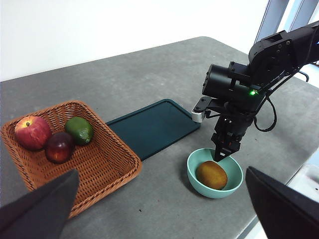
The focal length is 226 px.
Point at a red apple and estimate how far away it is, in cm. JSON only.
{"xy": [32, 131], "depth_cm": 48.6}
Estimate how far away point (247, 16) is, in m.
1.478
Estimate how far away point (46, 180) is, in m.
0.468
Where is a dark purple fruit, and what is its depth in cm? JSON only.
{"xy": [59, 147], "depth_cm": 47.6}
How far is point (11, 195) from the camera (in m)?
0.447
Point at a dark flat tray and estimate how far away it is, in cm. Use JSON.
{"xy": [152, 127], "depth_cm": 64.2}
